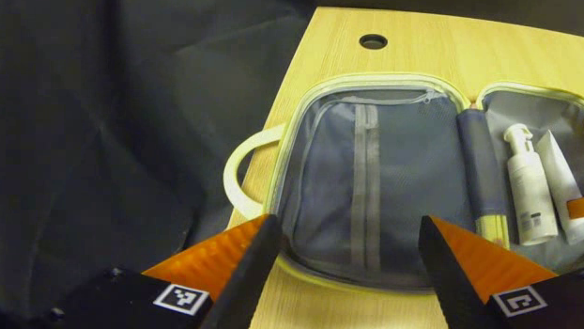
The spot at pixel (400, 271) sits 27.9 centimeters from the camera.
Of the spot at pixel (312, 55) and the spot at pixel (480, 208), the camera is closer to the spot at pixel (480, 208).
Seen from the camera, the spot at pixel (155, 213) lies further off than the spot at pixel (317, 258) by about 56.4 centimeters.
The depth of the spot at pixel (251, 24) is 64.8 centimeters.
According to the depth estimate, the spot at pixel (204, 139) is 87.1 centimeters from the camera.
